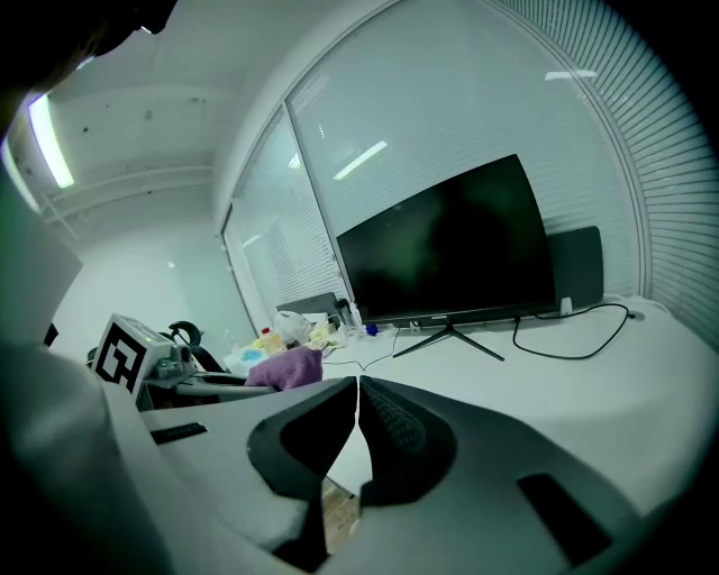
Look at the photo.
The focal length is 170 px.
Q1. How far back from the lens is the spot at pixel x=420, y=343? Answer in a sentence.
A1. It's about 0.62 m away.

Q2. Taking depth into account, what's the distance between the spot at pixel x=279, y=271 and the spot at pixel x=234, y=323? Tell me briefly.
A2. Approximately 1.49 m.

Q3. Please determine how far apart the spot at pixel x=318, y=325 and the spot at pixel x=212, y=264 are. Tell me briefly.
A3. approx 2.17 m

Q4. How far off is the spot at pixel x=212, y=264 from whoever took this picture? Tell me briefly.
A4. 1.99 m or so.

